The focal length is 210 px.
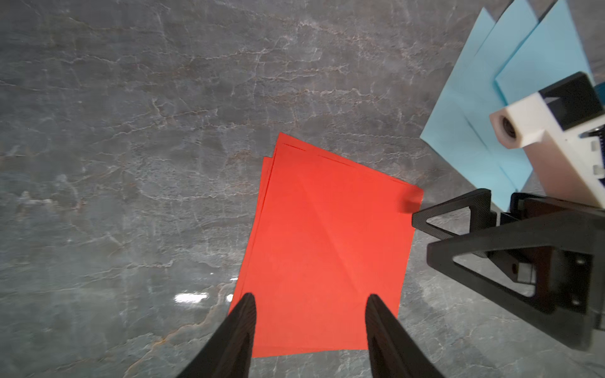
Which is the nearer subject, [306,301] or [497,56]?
[306,301]

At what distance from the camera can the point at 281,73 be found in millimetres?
209

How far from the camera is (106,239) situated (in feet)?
0.573

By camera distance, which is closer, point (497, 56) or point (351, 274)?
point (351, 274)

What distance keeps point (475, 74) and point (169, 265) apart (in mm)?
417

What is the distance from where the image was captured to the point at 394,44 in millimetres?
244

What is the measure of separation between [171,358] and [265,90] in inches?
9.79

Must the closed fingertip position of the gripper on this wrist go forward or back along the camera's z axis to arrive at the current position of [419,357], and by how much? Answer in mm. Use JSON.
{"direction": "back", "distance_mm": 39}

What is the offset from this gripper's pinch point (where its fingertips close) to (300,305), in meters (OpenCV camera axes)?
(-0.008, 0.069, 0.132)

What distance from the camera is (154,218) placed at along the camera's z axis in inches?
7.23

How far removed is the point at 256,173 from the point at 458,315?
0.332 m

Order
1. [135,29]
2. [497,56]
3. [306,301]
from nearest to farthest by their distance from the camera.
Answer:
[135,29]
[306,301]
[497,56]

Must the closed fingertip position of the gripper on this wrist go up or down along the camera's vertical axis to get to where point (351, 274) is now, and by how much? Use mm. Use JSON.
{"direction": "down", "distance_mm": 44}

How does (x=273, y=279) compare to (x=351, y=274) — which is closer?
(x=273, y=279)

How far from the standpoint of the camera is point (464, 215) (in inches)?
11.51

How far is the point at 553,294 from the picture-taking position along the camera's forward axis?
0.118m

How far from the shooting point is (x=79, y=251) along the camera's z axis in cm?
17.0

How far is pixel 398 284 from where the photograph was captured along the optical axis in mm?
264

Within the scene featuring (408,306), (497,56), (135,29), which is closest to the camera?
(135,29)

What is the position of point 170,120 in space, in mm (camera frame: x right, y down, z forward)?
(-119, -54, 184)

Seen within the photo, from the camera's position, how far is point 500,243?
0.124m

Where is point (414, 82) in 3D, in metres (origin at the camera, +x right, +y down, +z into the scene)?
(0.129, -0.118, 0.255)

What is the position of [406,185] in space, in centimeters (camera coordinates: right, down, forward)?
(12.2, -0.1, 26.1)

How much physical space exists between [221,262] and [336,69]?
0.714 feet

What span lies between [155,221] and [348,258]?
19.5 cm

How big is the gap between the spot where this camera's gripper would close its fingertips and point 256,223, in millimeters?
125

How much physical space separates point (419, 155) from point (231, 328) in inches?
10.46
